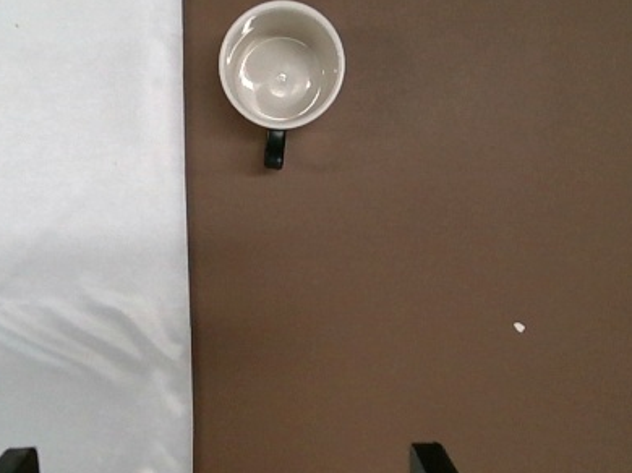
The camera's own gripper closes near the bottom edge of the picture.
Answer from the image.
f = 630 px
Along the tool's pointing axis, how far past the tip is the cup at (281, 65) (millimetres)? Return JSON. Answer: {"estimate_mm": 408}
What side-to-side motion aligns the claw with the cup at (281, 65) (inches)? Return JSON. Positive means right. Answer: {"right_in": 1.0}
